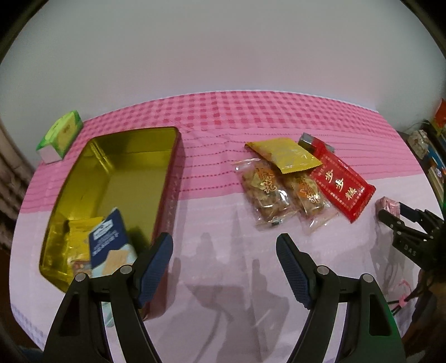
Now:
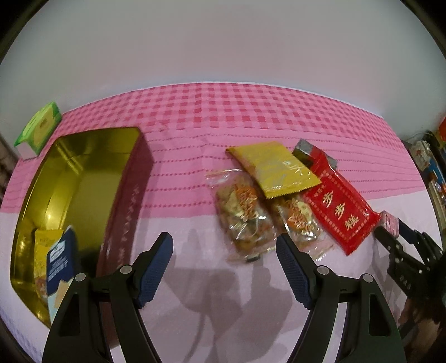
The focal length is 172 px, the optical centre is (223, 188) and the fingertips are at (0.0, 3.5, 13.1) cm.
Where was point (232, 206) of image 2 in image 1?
[256, 183]
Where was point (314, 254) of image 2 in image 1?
[323, 220]
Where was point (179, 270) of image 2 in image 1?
[216, 236]
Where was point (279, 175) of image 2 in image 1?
[289, 159]
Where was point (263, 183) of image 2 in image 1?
[278, 164]
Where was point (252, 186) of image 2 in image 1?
[270, 168]
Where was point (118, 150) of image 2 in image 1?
[155, 148]
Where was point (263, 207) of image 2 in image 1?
[280, 183]
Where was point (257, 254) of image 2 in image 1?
[279, 219]
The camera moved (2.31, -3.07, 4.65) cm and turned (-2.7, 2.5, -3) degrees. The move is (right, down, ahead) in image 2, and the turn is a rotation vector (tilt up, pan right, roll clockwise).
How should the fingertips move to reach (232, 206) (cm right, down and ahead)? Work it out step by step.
Same point in image 1: (256, 183)
Lens distortion: small
With the camera's turn undone = (256, 183) rotated by (2.7, -2.5, 3) degrees = (249, 176)
Shift in y = 176 - 206 = -30 px
Pixels from centre = 176 - 188 = -12 px
Depth = (focal length * move down - pixels from centre * move ahead) / shift = (172 * (-3.07) - (-12) * 4.65) / (-30) = (-528.04 - (-55.8)) / (-30) = -472.24 / (-30) = 15.7 cm
Right of the camera = (x - centre x) * depth / focal length = (232 - 223) * 15.7 / 172 = 0.8 cm
Down from the camera = (y - centre y) * depth / focal length = (206 - 188) * 15.7 / 172 = 1.6 cm
Offset = (right, down, depth) - fingertips = (0.8, 1.6, 15.7) - (0.0, 3.5, 13.1) = (0.8, -1.9, 2.6) cm
Is that point where the fingertips would close? no
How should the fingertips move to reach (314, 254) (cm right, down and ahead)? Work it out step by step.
Same point in image 1: (323, 220)
Lens distortion: too large to triangulate
Depth by eye: about 15.4 cm
Right of the camera: about 9.7 cm
Down from the camera: about 7.0 cm
Offset = (right, down, depth) - fingertips = (9.7, 7.0, 15.4) - (0.0, 3.5, 13.1) = (9.7, 3.5, 2.3) cm
Is that point where the fingertips would close? no
